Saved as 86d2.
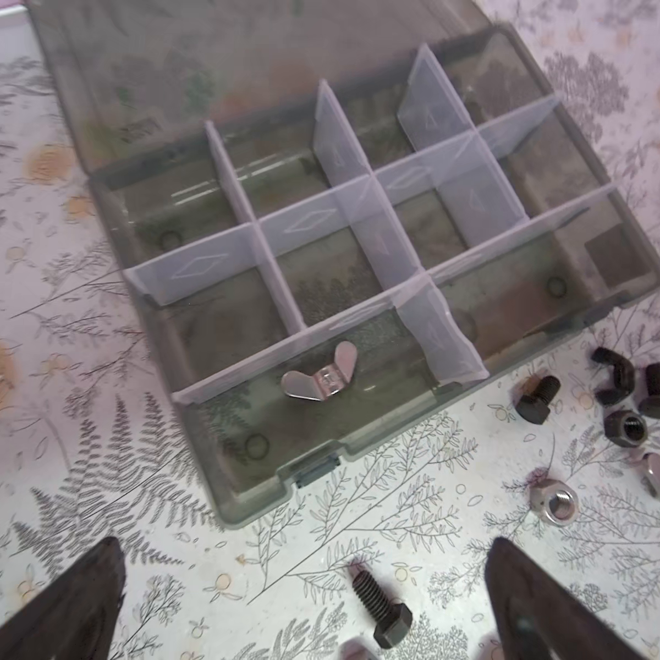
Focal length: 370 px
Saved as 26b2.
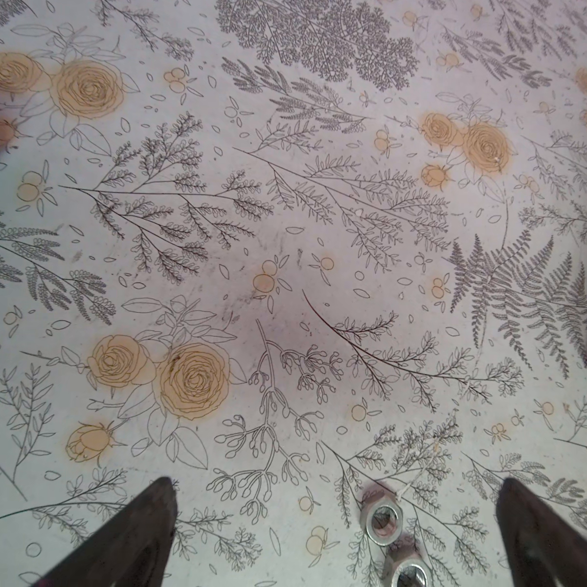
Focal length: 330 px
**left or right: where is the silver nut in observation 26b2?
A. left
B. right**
B

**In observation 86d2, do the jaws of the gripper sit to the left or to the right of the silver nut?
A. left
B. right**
A

